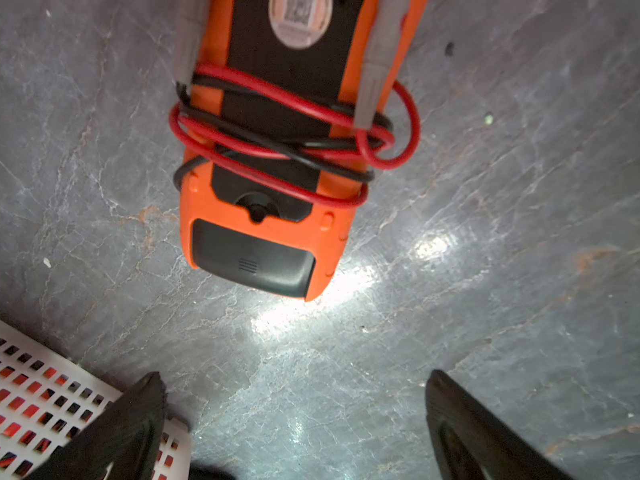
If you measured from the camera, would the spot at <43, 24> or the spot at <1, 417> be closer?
The spot at <43, 24>
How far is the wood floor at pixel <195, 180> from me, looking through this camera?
Not visible
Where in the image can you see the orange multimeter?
<273, 166>
